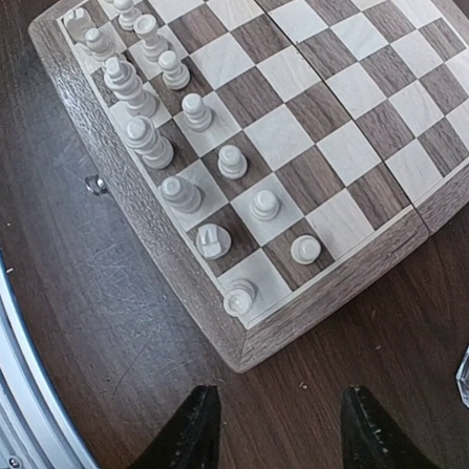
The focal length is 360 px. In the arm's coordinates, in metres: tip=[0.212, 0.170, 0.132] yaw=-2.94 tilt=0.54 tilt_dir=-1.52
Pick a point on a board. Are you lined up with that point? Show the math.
Board: at (370, 109)
Where the gripper would land: (264, 334)
Gap right in the image ~ 0.066 m
Gap up in the image ~ 0.130 m
Image right, in the arm's axes = (cos(yaw), sin(yaw)) = (cos(-2.94), sin(-2.94)) = (-0.980, -0.200)
Image up, in the arm's axes = (-sin(yaw), cos(yaw)) = (0.200, -0.980)
Move = gap right * image right + gap up * image up = 0.066 * (-0.980, -0.200) + 0.130 * (0.200, -0.980) = (-0.039, -0.141) m
Target = tip + move = (0.212, 0.170) + (-0.039, -0.141) = (0.173, 0.029) m
Distance to move = sqrt((-0.039)**2 + (-0.141)**2) = 0.146 m
Lined up (within 0.02 m)? 0.146 >= 0.02, so no
